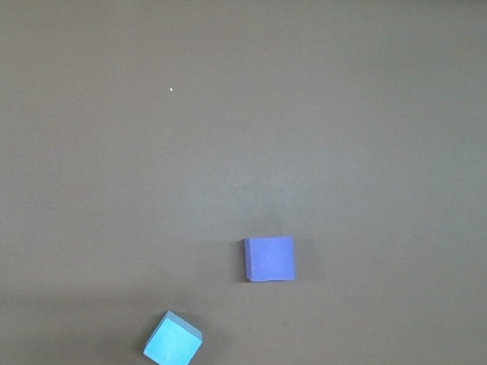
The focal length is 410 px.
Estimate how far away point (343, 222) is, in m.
0.621
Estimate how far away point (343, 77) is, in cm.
62.5
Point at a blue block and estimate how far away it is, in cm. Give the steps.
Position in the image: (175, 340)
Edge pixels: (160, 364), (187, 323)
Apparent span = √((187 − 160)² + (364 − 323)²) = 49 px
Physical span ≈ 6.6 cm
Distance = focal length × physical span / apparent span = 410 × 6.6 / 49 = 55.2 cm
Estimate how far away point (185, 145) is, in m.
0.626
